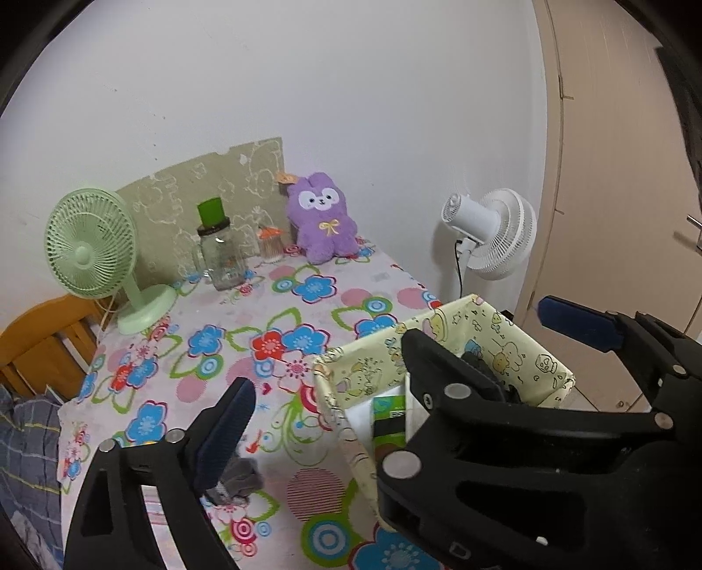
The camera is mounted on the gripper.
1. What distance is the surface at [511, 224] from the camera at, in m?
0.621 metres
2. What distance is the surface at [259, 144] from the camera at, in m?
0.518 metres
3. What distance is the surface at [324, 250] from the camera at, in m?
0.562 metres
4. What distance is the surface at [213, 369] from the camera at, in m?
0.352 metres
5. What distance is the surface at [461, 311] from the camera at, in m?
0.281 metres
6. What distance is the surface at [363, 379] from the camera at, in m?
0.261 metres
